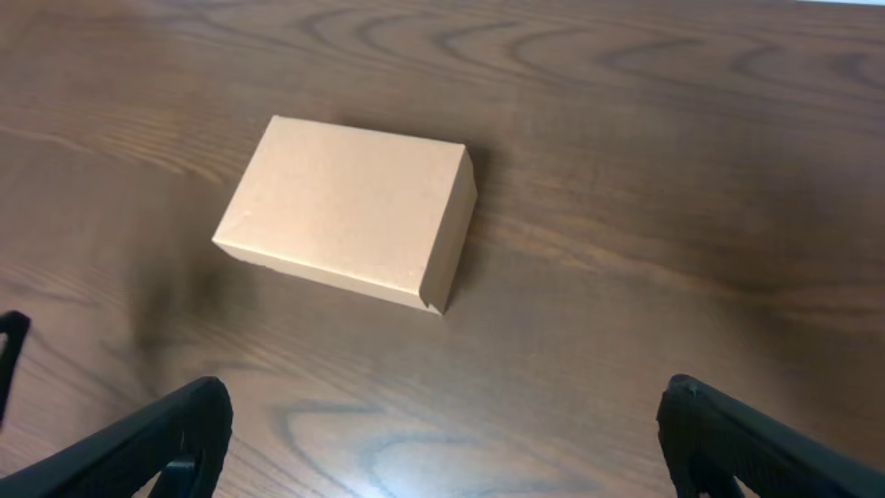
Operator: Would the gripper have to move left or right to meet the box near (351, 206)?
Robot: Confirmed: left.
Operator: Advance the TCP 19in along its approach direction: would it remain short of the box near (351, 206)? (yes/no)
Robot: no
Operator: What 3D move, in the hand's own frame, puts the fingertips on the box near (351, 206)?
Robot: Go 2.9in to the left, 2.1in down and 11.2in forward.
